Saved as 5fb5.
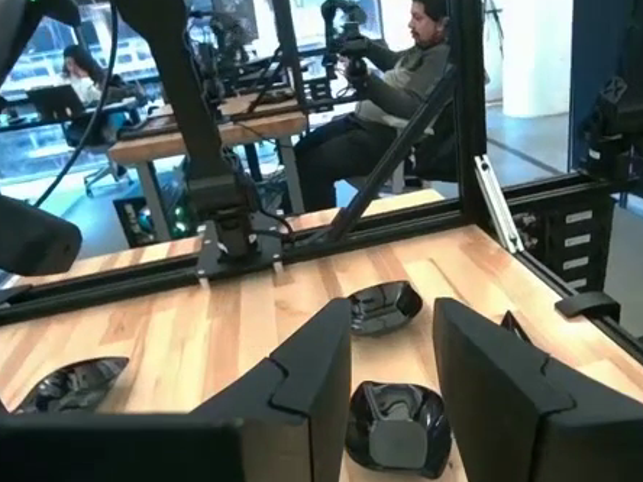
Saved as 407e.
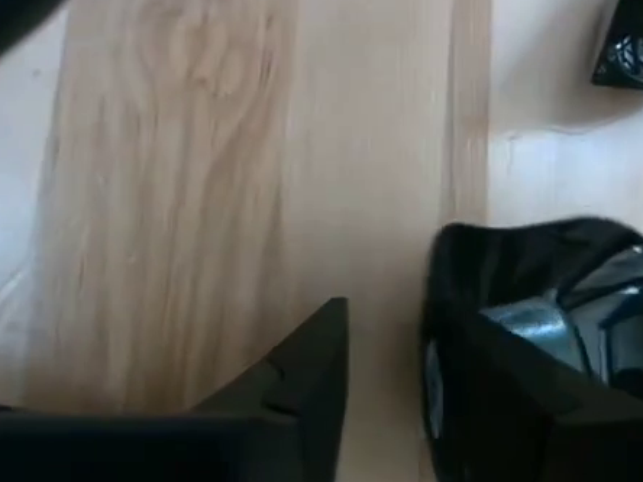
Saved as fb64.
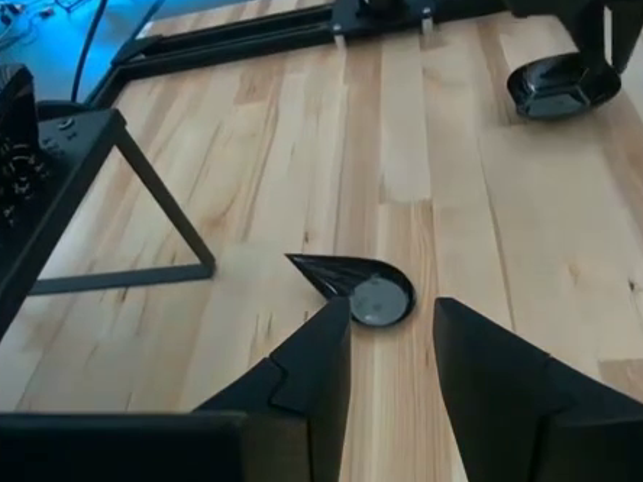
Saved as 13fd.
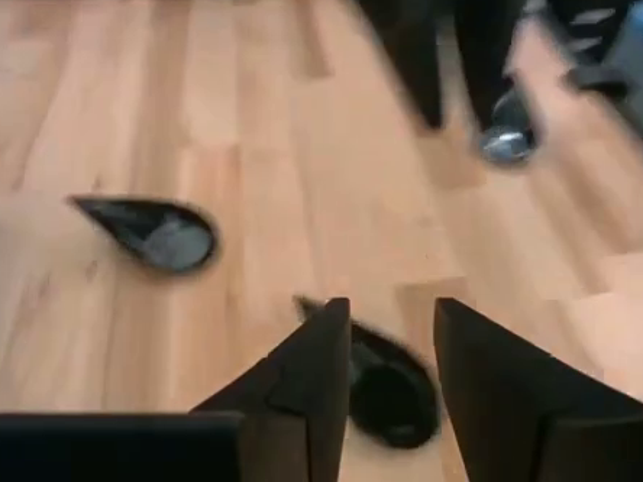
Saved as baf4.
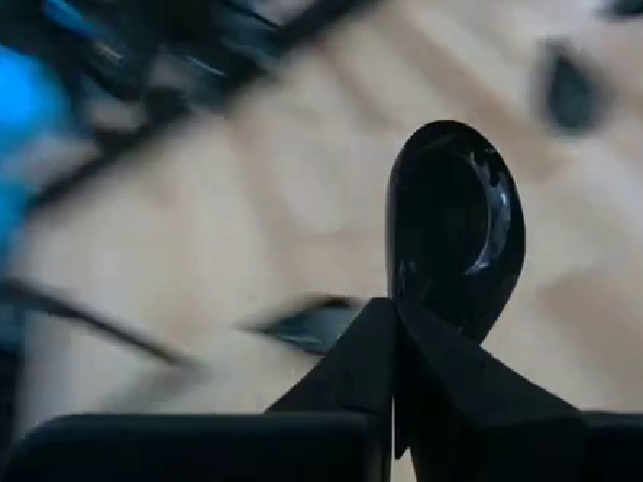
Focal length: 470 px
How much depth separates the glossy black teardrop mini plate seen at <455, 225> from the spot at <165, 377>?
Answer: 268 millimetres
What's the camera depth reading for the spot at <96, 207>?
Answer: 593 millimetres
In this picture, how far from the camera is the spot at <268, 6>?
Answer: 626 millimetres
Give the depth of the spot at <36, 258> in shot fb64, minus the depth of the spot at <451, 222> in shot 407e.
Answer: 92 millimetres
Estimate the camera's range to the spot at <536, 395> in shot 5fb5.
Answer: 61 millimetres
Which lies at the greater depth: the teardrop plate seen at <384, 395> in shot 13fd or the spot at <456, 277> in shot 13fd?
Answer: the spot at <456, 277> in shot 13fd
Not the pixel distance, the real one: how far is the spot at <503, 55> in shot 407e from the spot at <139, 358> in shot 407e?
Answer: 123 millimetres
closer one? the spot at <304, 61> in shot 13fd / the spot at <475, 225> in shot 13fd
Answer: the spot at <475, 225> in shot 13fd
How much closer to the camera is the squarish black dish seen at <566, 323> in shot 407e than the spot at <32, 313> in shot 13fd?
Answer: 177 millimetres
